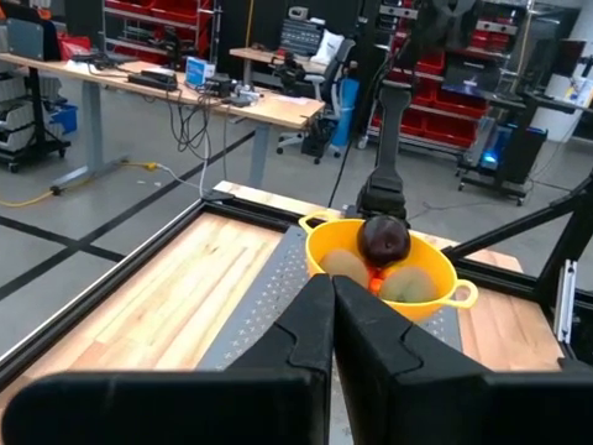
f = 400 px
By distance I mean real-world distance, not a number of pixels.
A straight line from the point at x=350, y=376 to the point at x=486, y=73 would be 471 centimetres long.
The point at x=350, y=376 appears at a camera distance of 9 centimetres.
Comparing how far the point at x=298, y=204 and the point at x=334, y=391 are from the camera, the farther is the point at x=298, y=204.
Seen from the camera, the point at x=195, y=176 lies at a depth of 317 centimetres.
